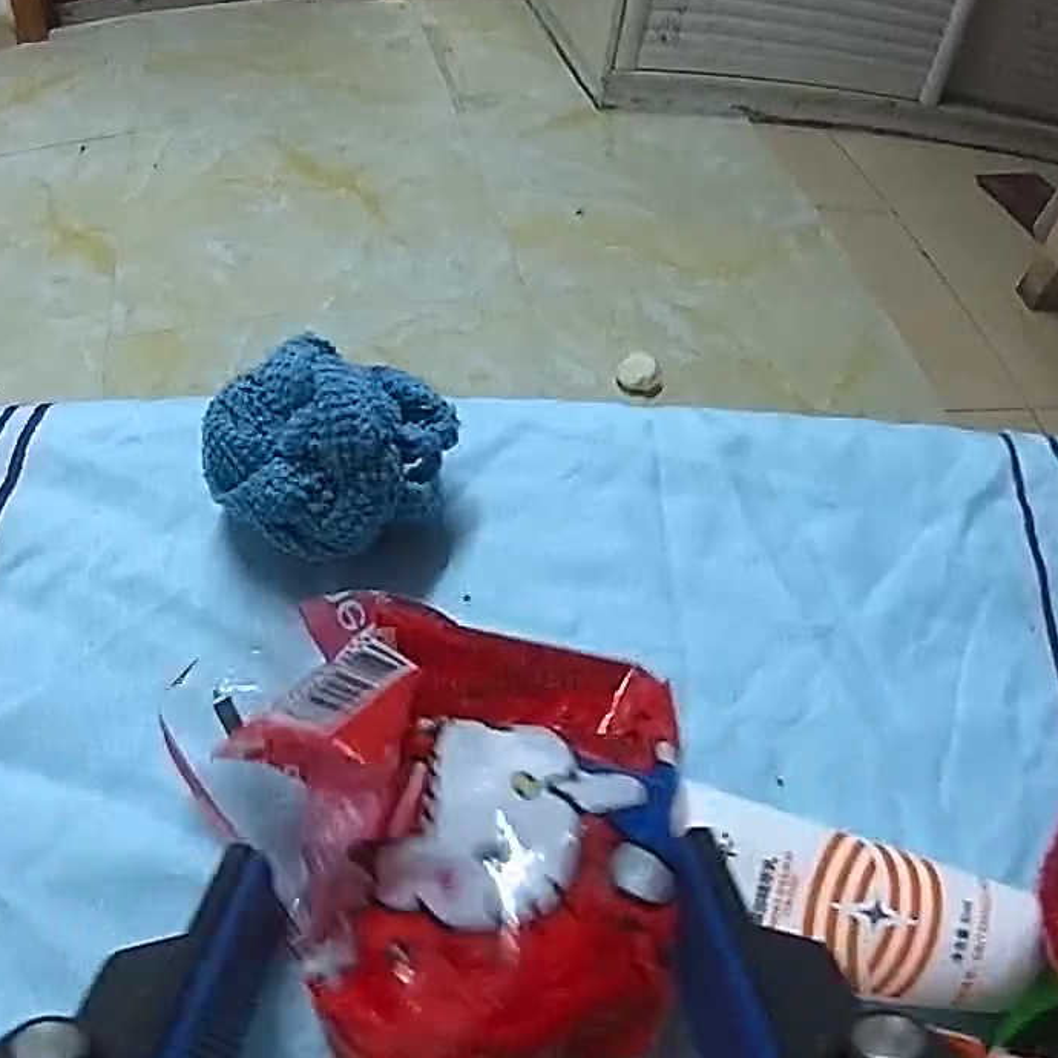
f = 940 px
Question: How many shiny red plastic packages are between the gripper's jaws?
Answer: There is one red plastic package between the jaws.

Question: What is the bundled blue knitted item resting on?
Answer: It is resting on a light blue cloth.

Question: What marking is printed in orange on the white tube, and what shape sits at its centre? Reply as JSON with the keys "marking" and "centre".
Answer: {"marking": "curved stripes", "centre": "four-pointed star"}

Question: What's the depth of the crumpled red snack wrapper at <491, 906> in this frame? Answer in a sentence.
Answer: I'd estimate 0.104 m.

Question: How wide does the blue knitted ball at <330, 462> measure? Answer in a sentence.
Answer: That'd be about 0.038 m.

